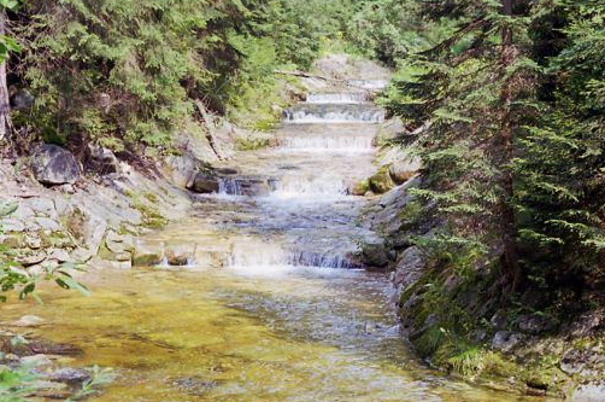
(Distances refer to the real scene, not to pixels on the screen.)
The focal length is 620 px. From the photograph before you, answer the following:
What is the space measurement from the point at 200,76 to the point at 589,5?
46.8 ft

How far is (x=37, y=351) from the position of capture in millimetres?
8183

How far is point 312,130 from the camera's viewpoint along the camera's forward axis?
2575cm

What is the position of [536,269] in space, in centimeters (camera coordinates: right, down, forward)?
(278, 81, 745)

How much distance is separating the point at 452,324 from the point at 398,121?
17394 mm

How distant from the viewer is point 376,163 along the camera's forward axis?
69.1 ft

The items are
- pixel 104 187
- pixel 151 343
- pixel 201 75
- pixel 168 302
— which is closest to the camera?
pixel 151 343

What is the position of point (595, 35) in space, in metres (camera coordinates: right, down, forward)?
(2.96, -1.67, 6.27)

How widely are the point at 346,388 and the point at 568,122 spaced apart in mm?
3944

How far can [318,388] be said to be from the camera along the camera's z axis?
7.37 meters

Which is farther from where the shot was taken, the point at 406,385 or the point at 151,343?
the point at 151,343

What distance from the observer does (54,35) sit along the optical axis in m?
13.3

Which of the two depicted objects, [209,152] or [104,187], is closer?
[104,187]

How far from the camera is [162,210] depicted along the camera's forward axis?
54.2 feet

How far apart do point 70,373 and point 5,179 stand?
7377mm

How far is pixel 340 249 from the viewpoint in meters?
14.2

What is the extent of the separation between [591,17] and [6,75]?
1306 cm

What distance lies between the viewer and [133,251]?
13878 millimetres

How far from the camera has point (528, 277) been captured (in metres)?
7.39

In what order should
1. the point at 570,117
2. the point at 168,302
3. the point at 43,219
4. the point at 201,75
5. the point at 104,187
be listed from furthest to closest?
the point at 201,75, the point at 104,187, the point at 43,219, the point at 168,302, the point at 570,117

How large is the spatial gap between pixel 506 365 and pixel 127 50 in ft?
34.2

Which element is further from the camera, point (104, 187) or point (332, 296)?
point (104, 187)

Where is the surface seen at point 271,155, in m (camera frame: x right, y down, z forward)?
(-1.16, -1.73, 23.40)
